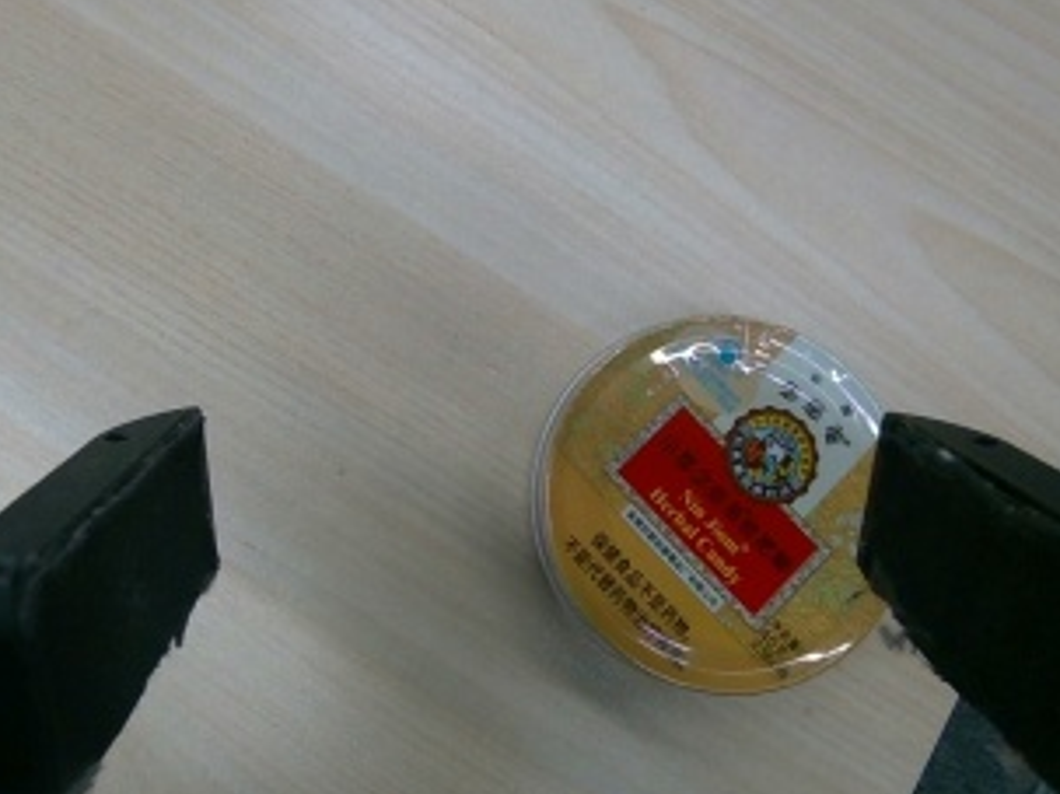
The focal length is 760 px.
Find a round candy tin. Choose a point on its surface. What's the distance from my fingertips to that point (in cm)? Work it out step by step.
Where the fingertips would meet: pixel (531, 442), depth ≈ 11.2 cm
Round candy tin: pixel (704, 445), depth ≈ 14.0 cm
Forward = object depth − fingertip depth = 14.0 − 11.2 = 2.8 cm
Right of the fingertips ≈ 3.4 cm
Down from the fingertips ≈ 0.2 cm
Distance = √(forward² + right² + down²) = √(2.8² + 3.4² + 0.2²) = 4.4 cm
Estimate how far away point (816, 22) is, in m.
0.181
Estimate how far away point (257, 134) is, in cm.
16.6
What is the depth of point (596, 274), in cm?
16.8
